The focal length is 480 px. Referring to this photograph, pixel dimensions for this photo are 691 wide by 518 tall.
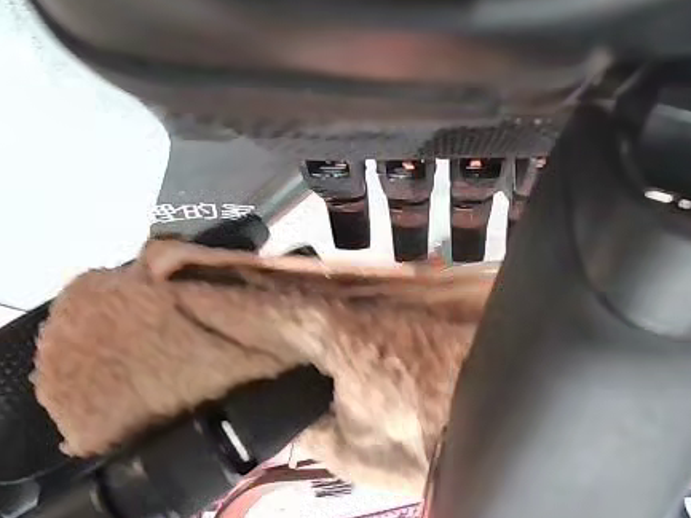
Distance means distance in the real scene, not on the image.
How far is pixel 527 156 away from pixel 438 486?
6.7cm

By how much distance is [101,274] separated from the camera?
176 millimetres

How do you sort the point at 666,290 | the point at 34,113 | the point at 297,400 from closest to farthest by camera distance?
the point at 666,290 → the point at 297,400 → the point at 34,113

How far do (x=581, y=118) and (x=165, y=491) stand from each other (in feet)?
0.522

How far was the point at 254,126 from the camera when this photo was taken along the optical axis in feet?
0.237

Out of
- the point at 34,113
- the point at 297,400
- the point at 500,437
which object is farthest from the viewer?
the point at 34,113

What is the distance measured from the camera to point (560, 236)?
0.191 ft

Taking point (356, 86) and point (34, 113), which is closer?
point (356, 86)

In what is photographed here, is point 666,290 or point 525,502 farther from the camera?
point 525,502

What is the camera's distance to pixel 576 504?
0.070 metres

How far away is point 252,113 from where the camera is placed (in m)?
0.070

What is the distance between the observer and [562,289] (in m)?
0.059

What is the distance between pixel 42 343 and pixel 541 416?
0.153m

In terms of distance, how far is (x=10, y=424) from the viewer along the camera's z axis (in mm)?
169

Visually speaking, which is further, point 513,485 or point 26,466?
point 26,466

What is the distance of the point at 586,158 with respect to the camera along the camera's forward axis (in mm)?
56

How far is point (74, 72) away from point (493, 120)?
0.818 meters

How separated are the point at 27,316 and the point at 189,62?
0.155 m

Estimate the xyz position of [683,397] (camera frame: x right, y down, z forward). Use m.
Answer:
(0.044, 0.018, 0.056)

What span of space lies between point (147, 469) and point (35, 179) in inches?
36.20

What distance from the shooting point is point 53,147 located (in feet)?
2.867

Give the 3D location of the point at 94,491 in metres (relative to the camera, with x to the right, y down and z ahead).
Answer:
(-0.078, 0.074, 0.165)

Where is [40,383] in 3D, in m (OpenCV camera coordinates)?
(-0.089, 0.038, 0.160)
